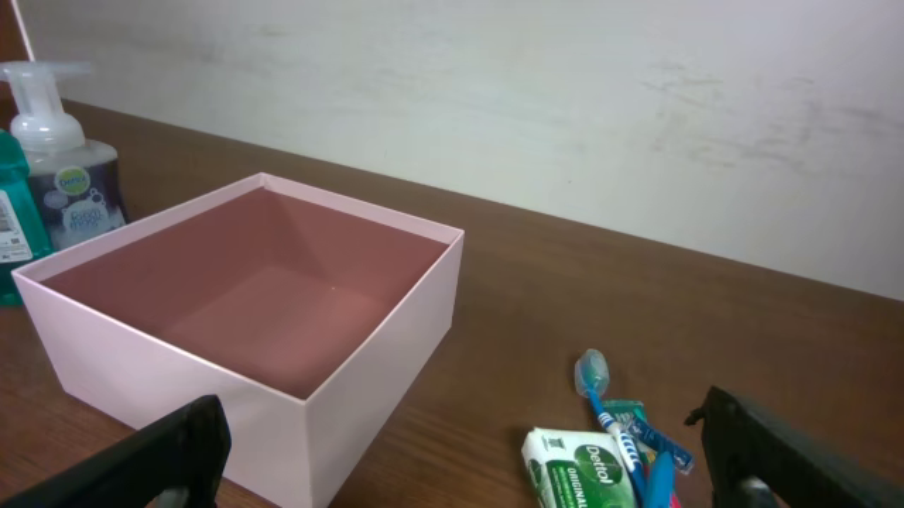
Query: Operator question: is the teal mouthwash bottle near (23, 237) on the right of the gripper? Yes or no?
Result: No
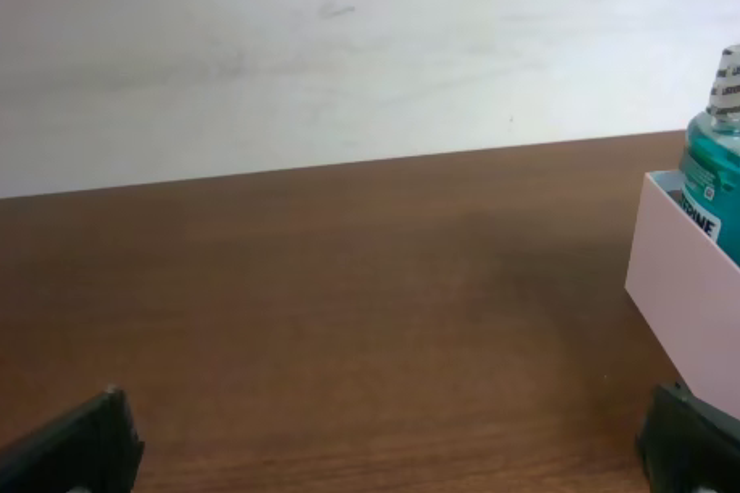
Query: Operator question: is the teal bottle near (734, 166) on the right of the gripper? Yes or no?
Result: Yes
